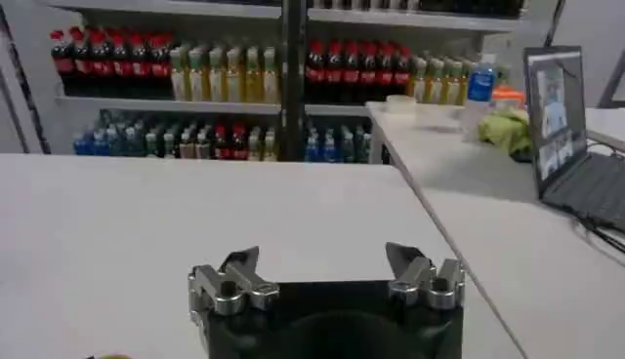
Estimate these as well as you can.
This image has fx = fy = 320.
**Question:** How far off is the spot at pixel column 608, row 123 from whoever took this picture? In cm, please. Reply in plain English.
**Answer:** The range from the camera to the spot at pixel column 608, row 123 is 103.4 cm.

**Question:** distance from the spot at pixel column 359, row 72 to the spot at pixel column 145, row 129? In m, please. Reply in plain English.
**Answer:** The distance separating the spot at pixel column 359, row 72 and the spot at pixel column 145, row 129 is roughly 0.958 m.

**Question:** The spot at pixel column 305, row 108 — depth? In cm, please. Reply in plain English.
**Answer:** From the viewpoint of this photo, the spot at pixel column 305, row 108 is 130.5 cm away.

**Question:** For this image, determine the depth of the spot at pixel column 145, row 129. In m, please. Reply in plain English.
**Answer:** The spot at pixel column 145, row 129 appears at a camera distance of 1.418 m.

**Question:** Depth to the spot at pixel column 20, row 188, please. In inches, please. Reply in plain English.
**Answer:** Looking through the camera, the spot at pixel column 20, row 188 is about 19.4 in away.

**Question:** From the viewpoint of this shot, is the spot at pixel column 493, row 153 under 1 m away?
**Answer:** Yes

